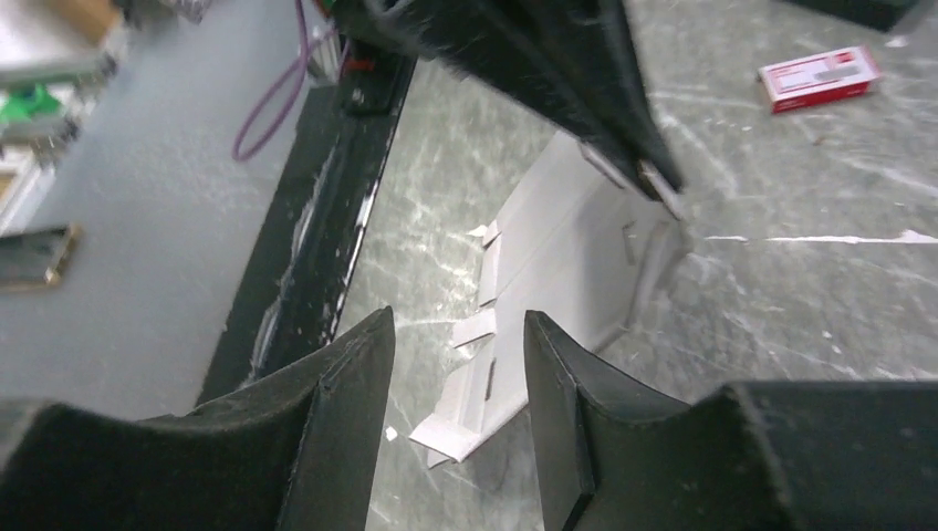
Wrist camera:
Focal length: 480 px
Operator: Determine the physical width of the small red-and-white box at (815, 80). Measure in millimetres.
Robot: Maybe 39 mm.
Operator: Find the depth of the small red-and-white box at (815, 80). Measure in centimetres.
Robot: Somewhere near 37.0 cm.
